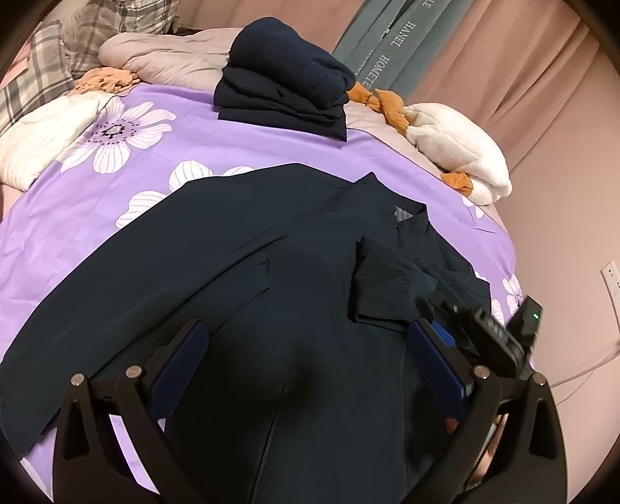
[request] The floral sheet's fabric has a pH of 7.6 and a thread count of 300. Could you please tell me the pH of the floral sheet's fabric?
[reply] The floral sheet's fabric has a pH of 7.6.
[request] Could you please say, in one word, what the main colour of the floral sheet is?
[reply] Purple.
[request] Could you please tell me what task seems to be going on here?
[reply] A dark garment is being folded on a bed.
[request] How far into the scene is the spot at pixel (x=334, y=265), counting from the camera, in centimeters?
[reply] 29.2
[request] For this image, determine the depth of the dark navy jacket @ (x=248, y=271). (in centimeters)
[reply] 23.5
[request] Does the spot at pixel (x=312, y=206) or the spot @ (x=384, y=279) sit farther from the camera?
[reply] spot at pixel (x=312, y=206)
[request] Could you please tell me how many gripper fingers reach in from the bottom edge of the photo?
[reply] Two gripper fingers.
